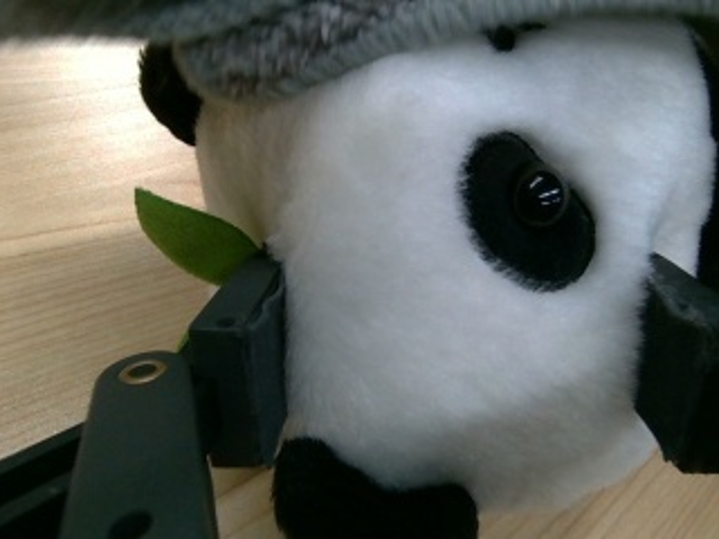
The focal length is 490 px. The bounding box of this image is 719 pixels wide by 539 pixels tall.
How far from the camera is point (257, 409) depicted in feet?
0.233

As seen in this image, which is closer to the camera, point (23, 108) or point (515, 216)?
point (515, 216)

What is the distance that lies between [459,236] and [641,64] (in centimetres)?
4.4

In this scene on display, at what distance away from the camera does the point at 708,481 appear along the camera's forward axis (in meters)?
0.155

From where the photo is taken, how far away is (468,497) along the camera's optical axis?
0.078 metres

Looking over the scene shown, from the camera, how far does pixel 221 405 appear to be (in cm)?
7.1

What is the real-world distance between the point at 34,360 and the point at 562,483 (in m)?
0.130

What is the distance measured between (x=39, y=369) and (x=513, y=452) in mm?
120

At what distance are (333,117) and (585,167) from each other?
4.4 cm

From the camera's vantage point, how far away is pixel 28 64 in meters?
0.198

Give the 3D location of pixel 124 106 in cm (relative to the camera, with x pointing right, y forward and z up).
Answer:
(-9.1, 19.7, 6.3)

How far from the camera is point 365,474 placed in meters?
0.077

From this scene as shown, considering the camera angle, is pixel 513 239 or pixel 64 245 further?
pixel 64 245

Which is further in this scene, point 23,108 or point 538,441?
point 23,108

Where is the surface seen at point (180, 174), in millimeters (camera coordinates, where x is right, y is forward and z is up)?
(-64, 183, 35)

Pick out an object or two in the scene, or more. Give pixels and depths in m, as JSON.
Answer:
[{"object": "panda plush toy", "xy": [452, 326], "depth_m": 0.081}, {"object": "green leaf", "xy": [194, 236], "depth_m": 0.095}]

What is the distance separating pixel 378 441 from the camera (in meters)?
0.076

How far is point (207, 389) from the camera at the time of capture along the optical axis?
6.8 centimetres
